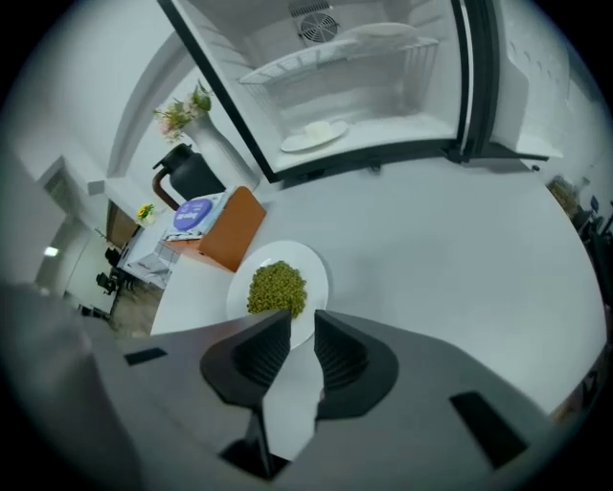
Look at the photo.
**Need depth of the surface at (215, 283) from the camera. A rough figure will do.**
Around 10 inches.

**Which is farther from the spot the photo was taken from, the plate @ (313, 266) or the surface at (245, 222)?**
The surface at (245, 222) is farther.

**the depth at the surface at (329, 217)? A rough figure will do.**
Close to 9 inches.

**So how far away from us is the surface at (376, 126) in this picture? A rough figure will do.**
About 10 inches from the camera.

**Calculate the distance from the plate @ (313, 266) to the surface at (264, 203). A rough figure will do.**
I get 9 inches.

